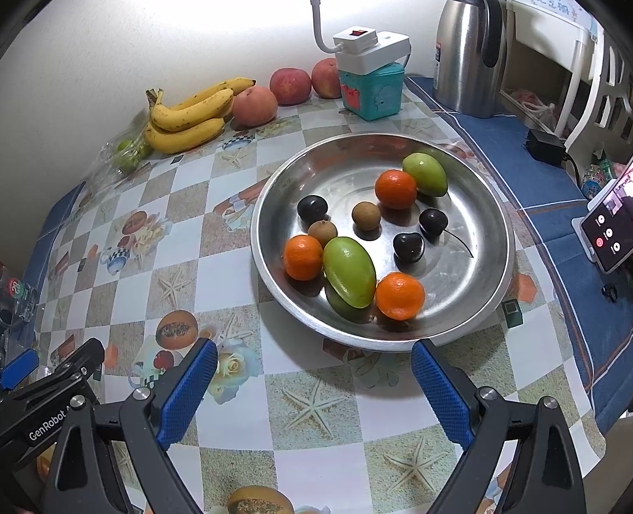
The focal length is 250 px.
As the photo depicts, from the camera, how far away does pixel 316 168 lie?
0.261 meters

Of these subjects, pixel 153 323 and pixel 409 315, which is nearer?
pixel 409 315

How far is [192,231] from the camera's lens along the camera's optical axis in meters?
0.264

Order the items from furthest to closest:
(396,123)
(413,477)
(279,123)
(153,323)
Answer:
(279,123), (396,123), (153,323), (413,477)

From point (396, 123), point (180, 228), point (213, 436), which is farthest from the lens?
point (396, 123)

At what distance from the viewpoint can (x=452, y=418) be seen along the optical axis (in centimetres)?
6.4

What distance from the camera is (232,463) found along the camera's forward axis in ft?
0.453

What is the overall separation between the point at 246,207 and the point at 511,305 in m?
0.281

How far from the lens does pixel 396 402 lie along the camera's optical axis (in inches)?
5.98

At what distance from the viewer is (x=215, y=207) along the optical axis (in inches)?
10.89

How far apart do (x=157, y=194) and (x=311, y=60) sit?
1.223ft

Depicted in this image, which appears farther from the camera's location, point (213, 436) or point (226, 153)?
point (226, 153)

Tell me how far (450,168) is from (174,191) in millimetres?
348

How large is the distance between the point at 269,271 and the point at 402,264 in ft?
0.362

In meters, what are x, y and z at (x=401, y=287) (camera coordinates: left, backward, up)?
(-0.058, -0.164, -0.020)

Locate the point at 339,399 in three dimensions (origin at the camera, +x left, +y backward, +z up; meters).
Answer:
(-0.017, -0.160, -0.101)

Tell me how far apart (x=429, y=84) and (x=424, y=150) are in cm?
30.8

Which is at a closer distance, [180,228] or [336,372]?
[336,372]

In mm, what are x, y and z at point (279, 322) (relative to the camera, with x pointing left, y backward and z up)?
(29, -196, -53)

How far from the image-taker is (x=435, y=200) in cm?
23.7

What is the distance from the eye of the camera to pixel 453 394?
67 mm

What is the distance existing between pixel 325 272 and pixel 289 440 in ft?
0.430

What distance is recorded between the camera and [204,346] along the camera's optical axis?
0.097 metres
